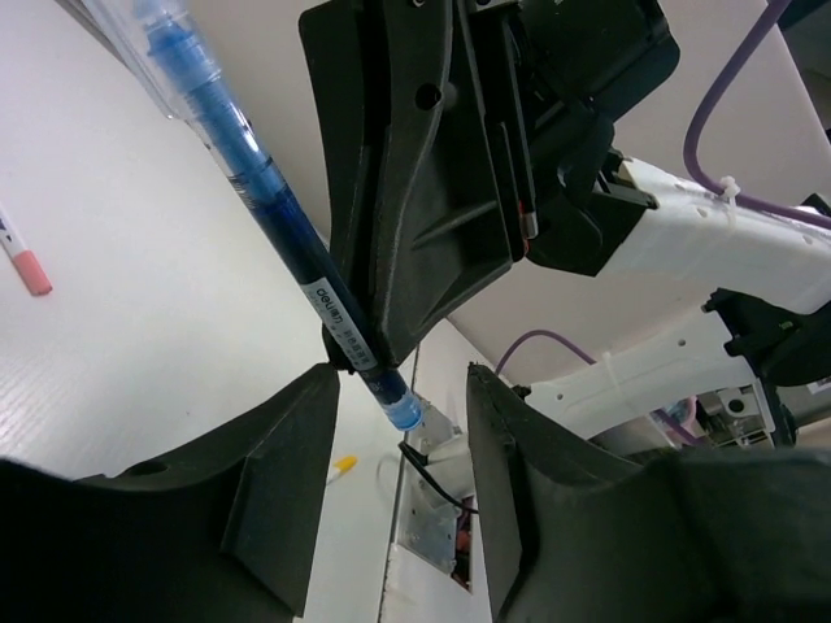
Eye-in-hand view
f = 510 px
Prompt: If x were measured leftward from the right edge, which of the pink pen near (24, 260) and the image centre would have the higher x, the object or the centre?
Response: The object

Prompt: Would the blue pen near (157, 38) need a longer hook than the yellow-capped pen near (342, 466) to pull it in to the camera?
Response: No

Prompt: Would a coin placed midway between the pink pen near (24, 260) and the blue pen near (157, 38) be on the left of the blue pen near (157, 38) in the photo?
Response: Yes

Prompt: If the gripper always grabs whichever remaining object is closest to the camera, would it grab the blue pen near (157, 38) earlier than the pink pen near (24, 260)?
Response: Yes

